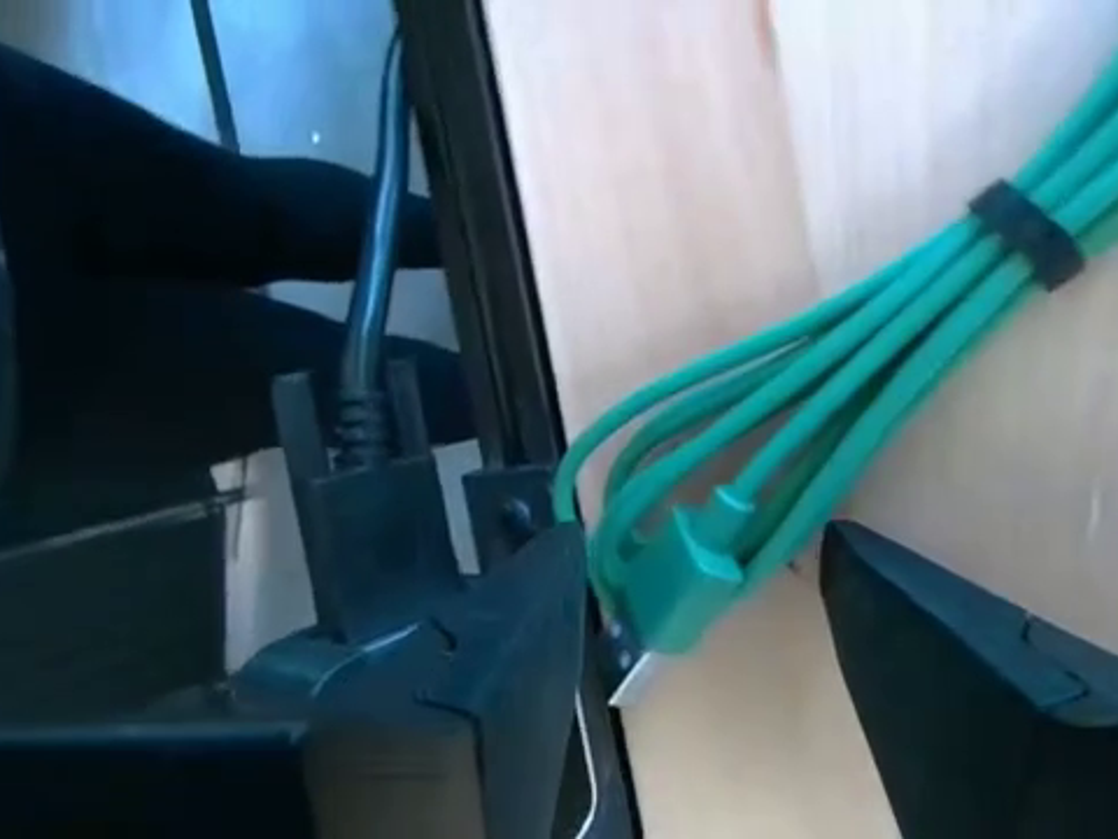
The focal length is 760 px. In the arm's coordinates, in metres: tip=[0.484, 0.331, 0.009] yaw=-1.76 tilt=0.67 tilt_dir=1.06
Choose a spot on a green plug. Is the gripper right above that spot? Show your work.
Green plug: pixel (655, 611)
Where the gripper would land: (718, 547)
Offset right in the picture ≈ -0.003 m
Offset up in the picture ≈ -0.007 m
Picture right, in the arm's axes = (cos(yaw), sin(yaw)) = (cos(-1.76), sin(-1.76)) = (-0.188, -0.982)
Picture up, in the arm's axes = (-sin(yaw), cos(yaw)) = (0.982, -0.188)
Move = offset right × picture right + offset up × picture up = -0.003 × (-0.188, -0.982) + (-0.007) × (0.982, -0.188) = (-0.006, 0.004) m
New position = tip + move = (0.484, 0.331) + (-0.006, 0.004) = (0.478, 0.335) m
Length of the move = √((-0.006)² + 0.004²) = 0.007 m
Lined up (within 0.02 m)? 0.007 < 0.02, so yes
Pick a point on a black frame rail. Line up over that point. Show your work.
Black frame rail: pixel (469, 278)
Where the gripper would land: (718, 547)
Offset right in the picture ≈ -0.046 m
Offset up in the picture ≈ 0.039 m
Picture right, in the arm's axes = (cos(yaw), sin(yaw)) = (cos(-1.76), sin(-1.76)) = (-0.188, -0.982)
Picture up, in the arm's axes = (-sin(yaw), cos(yaw)) = (0.982, -0.188)
Move = offset right × picture right + offset up × picture up = -0.046 × (-0.188, -0.982) + 0.039 × (0.982, -0.188) = (0.047, 0.038) m
New position = tip + move = (0.484, 0.331) + (0.047, 0.038) = (0.531, 0.369) m
Length of the move = √(0.047² + 0.038²) = 0.060 m
Lined up before moving (within 0.02 m)? 0.060 ≥ 0.02, so no
